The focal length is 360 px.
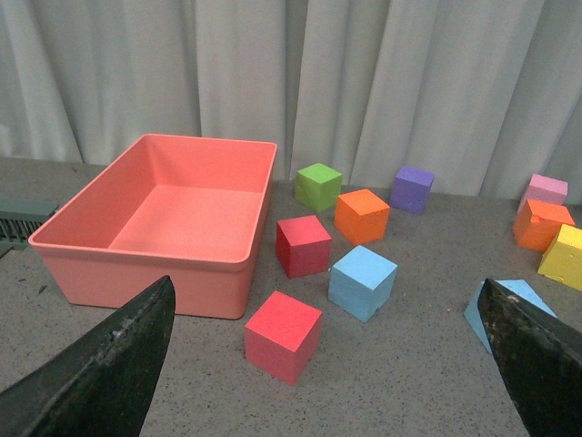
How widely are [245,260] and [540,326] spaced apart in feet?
1.019

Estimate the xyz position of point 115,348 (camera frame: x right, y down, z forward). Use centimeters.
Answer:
(-3.4, 2.4, 7.1)

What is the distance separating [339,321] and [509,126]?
0.512 m

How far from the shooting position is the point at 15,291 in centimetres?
45.5

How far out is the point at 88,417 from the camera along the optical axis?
64 mm

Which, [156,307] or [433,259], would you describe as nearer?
[156,307]

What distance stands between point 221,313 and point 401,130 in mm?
458

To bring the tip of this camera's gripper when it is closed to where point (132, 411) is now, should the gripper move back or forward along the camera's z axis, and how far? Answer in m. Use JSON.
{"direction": "back", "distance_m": 0.023}

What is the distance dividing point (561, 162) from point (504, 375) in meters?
0.779

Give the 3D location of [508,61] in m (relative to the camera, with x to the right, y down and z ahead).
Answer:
(0.356, -0.265, 0.586)

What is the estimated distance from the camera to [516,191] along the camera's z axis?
0.720 meters

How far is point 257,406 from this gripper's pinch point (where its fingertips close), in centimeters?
29.8

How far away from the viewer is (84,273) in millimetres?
400

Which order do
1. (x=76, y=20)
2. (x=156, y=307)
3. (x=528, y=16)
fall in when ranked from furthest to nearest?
1. (x=76, y=20)
2. (x=528, y=16)
3. (x=156, y=307)

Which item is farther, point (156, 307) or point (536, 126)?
point (536, 126)

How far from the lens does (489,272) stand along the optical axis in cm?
54.3

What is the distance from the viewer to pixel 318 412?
1.146ft

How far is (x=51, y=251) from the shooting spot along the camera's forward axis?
0.381m

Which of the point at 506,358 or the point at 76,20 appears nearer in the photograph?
the point at 506,358

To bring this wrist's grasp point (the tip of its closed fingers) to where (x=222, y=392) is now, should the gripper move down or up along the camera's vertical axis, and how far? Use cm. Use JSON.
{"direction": "down", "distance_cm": 15.0}

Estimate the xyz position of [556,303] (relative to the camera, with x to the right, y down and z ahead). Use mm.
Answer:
(367, 110, 497)

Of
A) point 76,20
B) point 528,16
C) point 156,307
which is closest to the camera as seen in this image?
point 156,307

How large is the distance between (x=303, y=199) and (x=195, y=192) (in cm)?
20.1

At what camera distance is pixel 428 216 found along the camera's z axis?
66.9cm

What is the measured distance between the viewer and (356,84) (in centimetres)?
64.7

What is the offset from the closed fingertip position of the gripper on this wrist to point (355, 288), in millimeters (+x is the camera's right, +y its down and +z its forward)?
(66, 57, 328)

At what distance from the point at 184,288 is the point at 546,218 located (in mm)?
547
